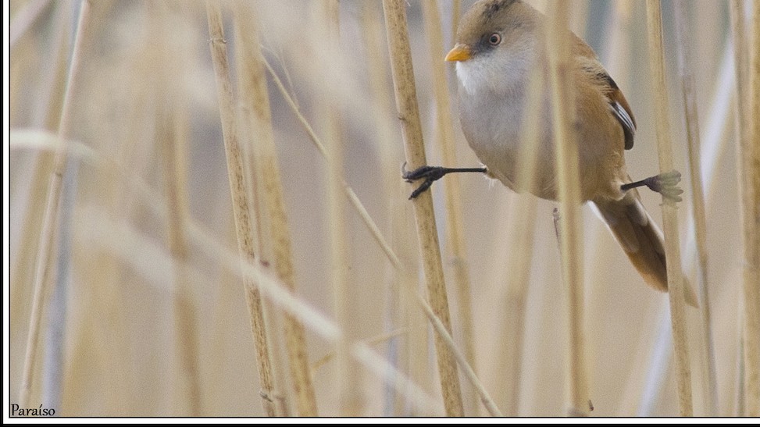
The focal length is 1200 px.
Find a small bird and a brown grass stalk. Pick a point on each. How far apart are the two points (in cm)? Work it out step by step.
Small bird: pixel (598, 126), depth ≈ 44.8 cm
Brown grass stalk: pixel (659, 71), depth ≈ 34.3 cm
Offset across the image ≈ 2.1 cm
Depth offset = 44.8 − 34.3 = 10.5 cm
Distance = √(offset across the image² + depth offset²) = √(2.1² + 10.5²) = 10.7 cm
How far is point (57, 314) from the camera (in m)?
0.371
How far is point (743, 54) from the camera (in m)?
0.375
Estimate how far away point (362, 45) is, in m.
0.341
